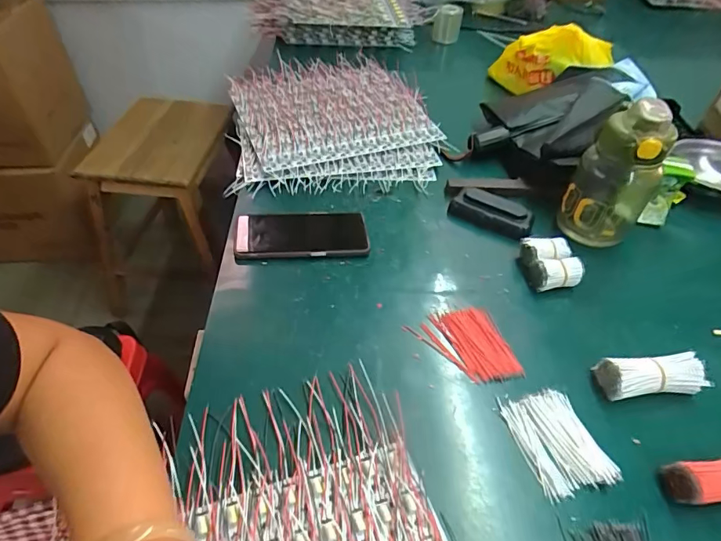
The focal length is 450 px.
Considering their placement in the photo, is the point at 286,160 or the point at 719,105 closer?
the point at 286,160

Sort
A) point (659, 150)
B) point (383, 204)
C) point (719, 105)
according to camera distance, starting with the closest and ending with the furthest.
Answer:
1. point (659, 150)
2. point (383, 204)
3. point (719, 105)

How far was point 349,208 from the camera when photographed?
2.005ft

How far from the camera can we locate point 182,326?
1240mm

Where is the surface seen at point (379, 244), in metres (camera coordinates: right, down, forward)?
(0.023, -0.033, 0.574)

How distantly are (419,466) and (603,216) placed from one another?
378 mm

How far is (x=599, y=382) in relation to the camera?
1.500 ft

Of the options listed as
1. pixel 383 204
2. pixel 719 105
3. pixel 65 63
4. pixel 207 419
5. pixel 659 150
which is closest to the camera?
pixel 207 419

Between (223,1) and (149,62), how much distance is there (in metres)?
0.362

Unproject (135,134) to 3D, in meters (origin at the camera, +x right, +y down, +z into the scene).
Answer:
(-0.543, -0.327, 1.065)

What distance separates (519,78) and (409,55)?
0.252 meters

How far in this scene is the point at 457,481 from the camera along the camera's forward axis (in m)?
0.383

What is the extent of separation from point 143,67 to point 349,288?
3.873ft

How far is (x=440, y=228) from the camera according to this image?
0.591 metres

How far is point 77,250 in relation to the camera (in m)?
1.360

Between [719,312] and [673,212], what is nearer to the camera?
[719,312]

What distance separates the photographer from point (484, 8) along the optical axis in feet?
3.373

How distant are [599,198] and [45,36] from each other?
1.375 m

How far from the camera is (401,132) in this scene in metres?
0.703

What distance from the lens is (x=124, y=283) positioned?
47.43 inches

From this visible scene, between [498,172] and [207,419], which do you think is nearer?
[207,419]

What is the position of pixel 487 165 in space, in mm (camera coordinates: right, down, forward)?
(183, -153, 669)

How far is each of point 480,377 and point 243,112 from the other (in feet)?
1.745
